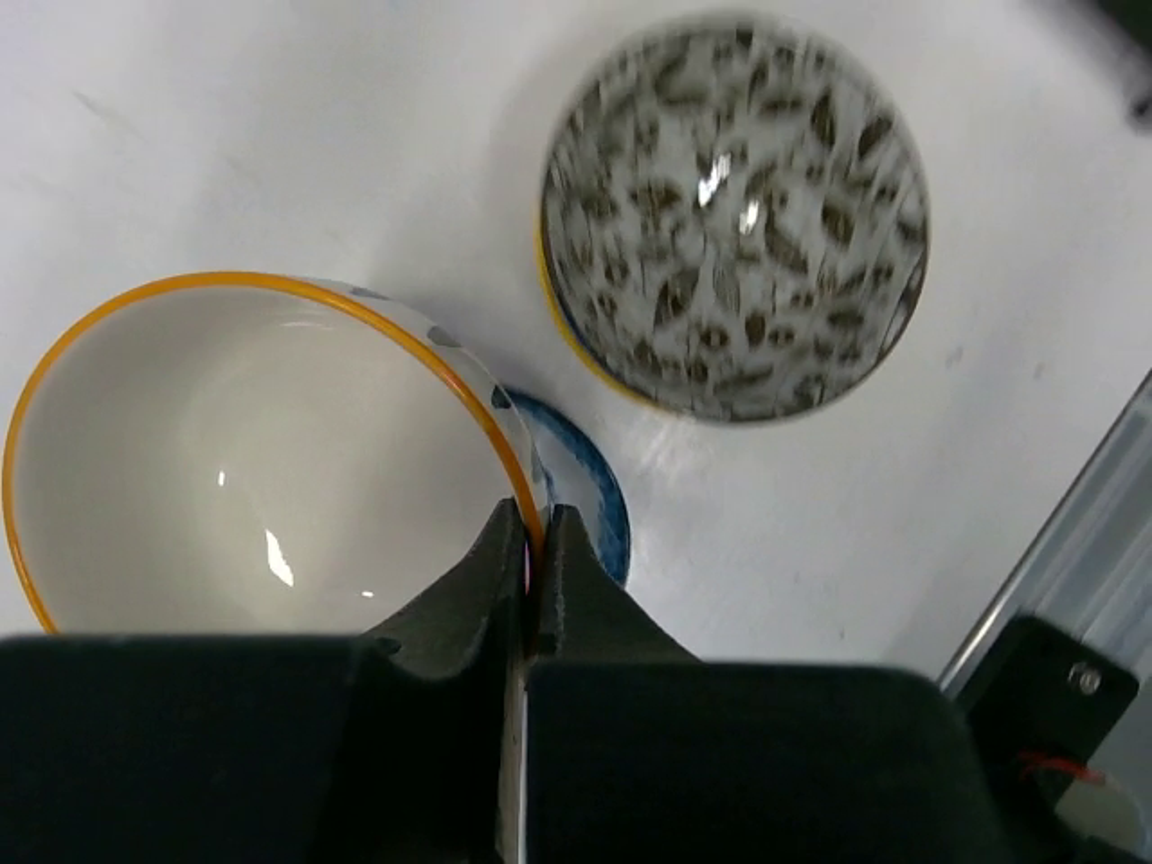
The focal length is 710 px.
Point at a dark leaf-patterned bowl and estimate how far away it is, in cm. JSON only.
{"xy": [733, 207], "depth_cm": 24.9}
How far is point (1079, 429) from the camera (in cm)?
31.5
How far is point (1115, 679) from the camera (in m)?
0.330
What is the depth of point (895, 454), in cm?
31.0
